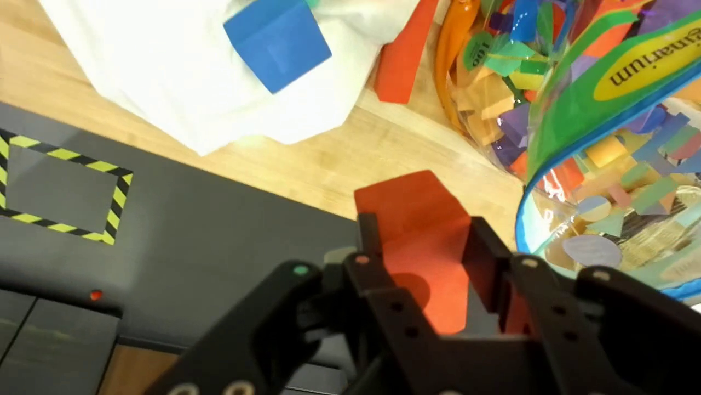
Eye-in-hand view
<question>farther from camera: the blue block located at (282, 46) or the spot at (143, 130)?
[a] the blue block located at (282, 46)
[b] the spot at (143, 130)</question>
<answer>b</answer>
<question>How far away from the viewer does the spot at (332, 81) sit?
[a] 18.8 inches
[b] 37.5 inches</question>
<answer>a</answer>
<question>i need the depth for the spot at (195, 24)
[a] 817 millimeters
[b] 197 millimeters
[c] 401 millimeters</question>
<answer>c</answer>
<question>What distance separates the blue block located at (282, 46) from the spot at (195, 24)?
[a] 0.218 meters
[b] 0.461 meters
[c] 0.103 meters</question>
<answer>c</answer>
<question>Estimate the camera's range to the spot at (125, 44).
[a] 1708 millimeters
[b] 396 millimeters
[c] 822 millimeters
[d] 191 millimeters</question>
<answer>b</answer>
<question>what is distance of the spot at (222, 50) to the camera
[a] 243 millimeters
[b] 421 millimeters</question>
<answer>b</answer>
